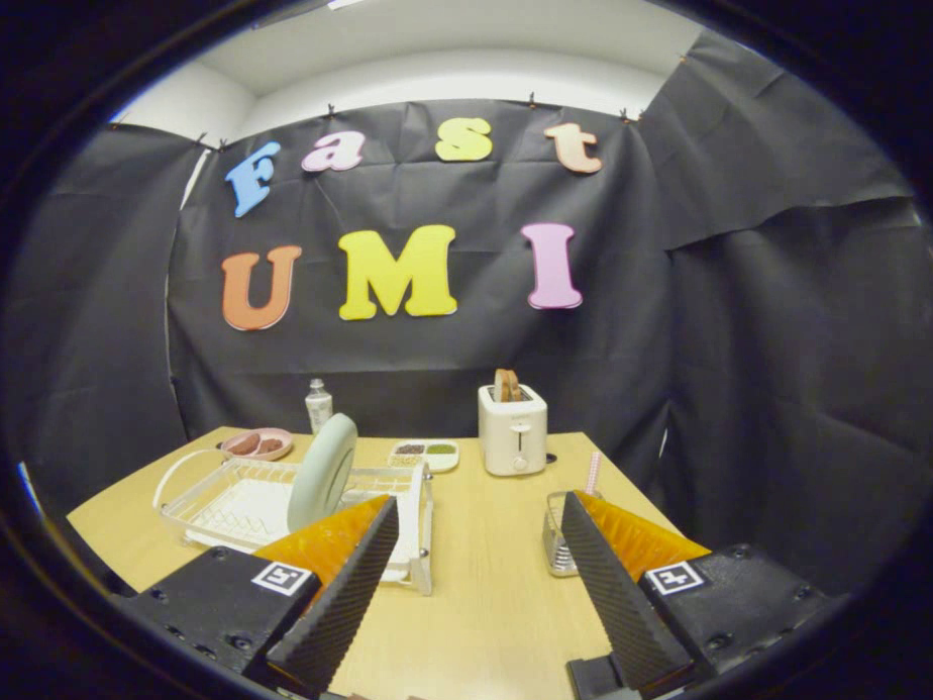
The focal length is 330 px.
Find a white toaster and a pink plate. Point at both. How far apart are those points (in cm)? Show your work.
White toaster: pixel (510, 420), depth ≈ 61.8 cm
Pink plate: pixel (268, 432), depth ≈ 79.0 cm
Gap in the image plane ≈ 70.0 cm
Depth gap = 79.0 − 61.8 = 17.2 cm
Straight-line distance = √(gap in the image plane² + depth gap²) = √(70.0² + 17.2²) = 72.1 cm
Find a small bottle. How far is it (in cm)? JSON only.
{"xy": [317, 400], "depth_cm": 66.0}
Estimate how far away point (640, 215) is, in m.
0.94
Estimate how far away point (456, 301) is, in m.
0.94
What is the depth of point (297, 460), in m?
0.68
